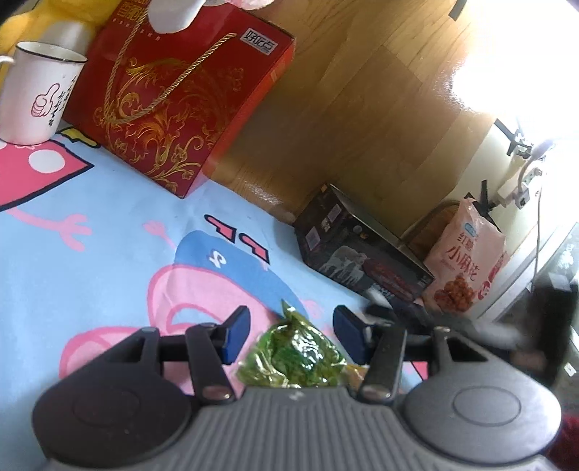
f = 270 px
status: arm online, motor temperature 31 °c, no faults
Q1. Give the depth of pixel 235,303 relative to the camera. Answer in cm. A rough figure will do. Write numbers in words.
A1. Nineteen centimetres

Q2. How far into the scene is the crinkled green candy wrapper at pixel 293,355, counting from the camera (cm)? A rough figure will do. Write numbers in words.
A2. Seventeen centimetres

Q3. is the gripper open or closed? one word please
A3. open

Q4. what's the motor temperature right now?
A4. 31 °c

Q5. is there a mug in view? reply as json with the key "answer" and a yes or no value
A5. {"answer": "yes"}

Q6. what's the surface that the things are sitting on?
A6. a table with a cartoon-print cloth

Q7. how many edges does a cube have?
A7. a cube has 12 edges.

